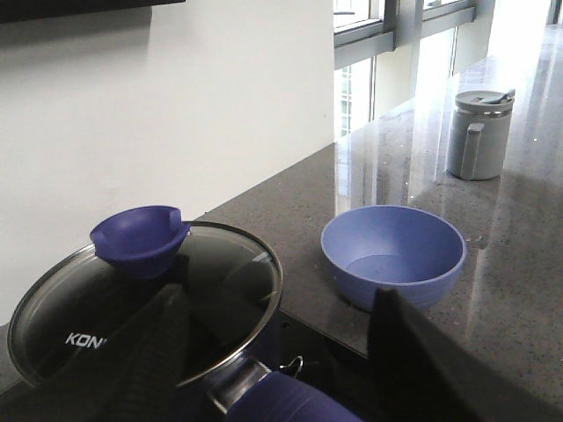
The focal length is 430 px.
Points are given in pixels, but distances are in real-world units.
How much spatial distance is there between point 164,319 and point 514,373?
39.2 cm

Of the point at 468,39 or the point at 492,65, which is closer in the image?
the point at 492,65

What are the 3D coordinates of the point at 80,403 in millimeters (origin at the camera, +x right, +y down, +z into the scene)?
(-30, 31, 65)

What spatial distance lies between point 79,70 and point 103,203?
0.155 m

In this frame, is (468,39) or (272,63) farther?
(468,39)

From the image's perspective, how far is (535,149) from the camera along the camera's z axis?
0.799 m

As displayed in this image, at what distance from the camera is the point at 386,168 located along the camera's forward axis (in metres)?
0.770

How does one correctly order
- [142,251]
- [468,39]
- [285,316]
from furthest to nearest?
1. [468,39]
2. [285,316]
3. [142,251]

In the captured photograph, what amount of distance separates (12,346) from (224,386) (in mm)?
123

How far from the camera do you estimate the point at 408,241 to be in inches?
20.36

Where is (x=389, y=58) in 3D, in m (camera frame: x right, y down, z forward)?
(0.410, -0.516, 1.667)

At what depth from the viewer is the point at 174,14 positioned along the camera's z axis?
53.5 centimetres

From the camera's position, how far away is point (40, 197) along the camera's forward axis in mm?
467

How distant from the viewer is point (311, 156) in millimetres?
835

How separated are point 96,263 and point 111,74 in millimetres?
264

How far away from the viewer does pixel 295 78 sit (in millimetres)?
743

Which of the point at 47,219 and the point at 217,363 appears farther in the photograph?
the point at 47,219

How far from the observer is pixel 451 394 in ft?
0.228

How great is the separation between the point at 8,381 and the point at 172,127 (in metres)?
0.331

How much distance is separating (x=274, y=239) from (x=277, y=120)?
23.7 centimetres

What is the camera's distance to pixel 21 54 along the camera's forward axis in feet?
1.376

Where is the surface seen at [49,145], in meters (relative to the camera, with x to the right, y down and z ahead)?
(-0.244, -0.050, 0.460)

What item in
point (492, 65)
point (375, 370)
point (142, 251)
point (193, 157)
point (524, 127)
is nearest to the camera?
point (375, 370)
